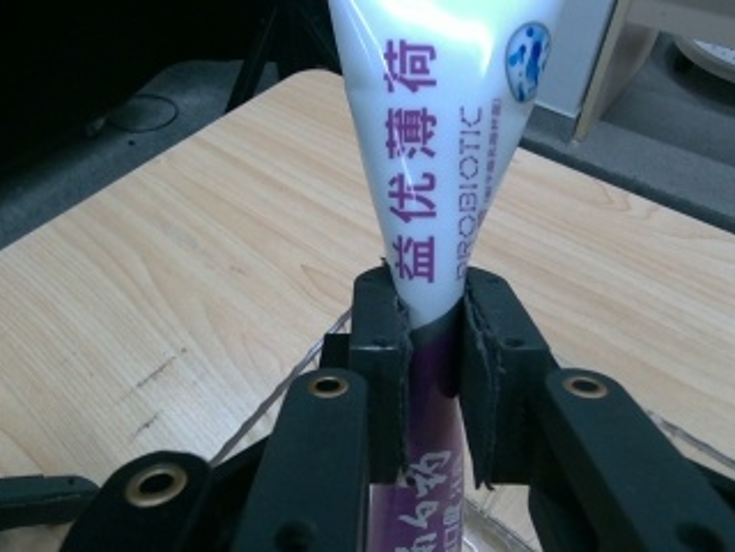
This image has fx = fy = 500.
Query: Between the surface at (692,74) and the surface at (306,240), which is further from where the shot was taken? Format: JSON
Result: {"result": "surface at (692,74)"}
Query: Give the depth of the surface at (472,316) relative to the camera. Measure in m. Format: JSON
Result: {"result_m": 0.087}
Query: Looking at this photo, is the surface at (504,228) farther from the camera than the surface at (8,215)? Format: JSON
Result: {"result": false}
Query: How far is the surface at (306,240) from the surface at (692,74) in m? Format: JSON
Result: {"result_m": 1.719}
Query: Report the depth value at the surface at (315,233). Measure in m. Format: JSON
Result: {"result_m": 0.315}
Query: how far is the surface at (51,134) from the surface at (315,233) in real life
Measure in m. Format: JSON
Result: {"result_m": 1.271}
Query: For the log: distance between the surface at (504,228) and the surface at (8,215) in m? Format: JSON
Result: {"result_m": 1.334}
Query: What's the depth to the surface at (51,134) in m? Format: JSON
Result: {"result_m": 1.276}
